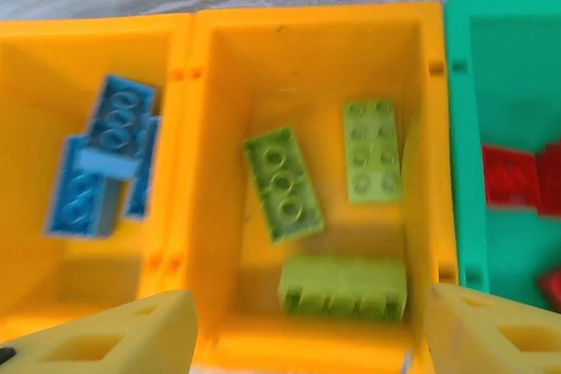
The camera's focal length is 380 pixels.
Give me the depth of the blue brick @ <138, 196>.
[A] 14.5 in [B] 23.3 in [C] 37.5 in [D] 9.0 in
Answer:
[D]
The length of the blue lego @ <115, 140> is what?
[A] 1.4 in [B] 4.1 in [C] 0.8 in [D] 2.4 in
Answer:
[D]
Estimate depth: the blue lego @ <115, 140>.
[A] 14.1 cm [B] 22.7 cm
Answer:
[B]
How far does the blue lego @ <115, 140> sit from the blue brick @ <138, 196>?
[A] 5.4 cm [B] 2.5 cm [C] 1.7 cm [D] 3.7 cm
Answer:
[D]
